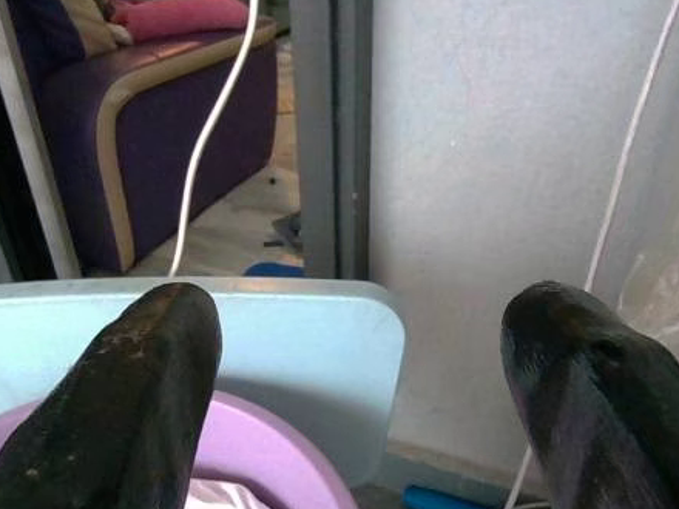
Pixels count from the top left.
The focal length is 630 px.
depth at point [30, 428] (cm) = 7
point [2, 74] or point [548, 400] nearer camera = point [548, 400]
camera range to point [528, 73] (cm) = 66
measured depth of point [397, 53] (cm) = 70
